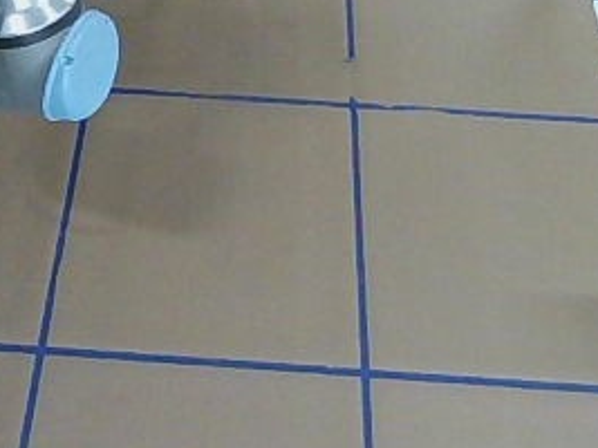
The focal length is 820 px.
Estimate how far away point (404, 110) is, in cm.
122.8
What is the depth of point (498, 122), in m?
1.218
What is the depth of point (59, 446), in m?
0.956
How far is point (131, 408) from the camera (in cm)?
97.9
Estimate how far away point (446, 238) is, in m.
1.109
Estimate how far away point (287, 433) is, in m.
0.965
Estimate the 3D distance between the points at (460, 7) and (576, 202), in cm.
37.7
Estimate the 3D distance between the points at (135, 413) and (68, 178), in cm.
34.2
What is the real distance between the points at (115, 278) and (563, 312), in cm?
57.6
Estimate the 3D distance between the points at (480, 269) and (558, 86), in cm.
35.3
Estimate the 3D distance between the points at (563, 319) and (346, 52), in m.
0.496
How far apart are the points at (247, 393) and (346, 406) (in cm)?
11.8
